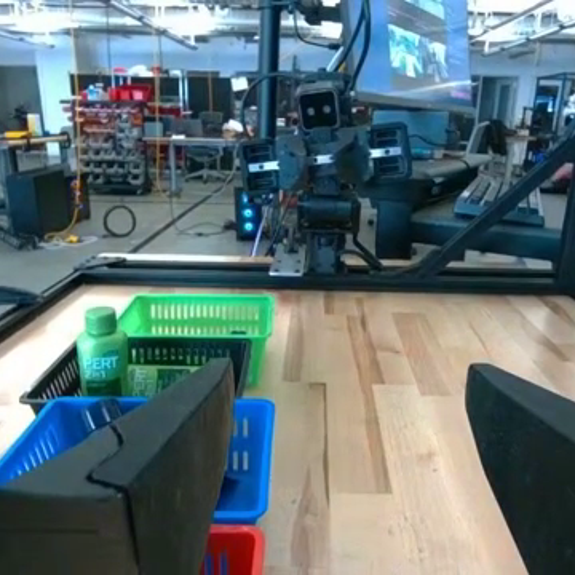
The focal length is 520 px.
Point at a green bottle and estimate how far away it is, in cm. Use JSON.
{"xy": [103, 348], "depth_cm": 38.4}
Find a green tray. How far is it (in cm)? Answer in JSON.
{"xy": [160, 317], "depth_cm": 50.1}
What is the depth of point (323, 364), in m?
0.465
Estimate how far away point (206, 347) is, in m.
0.418
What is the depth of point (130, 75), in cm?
339.6
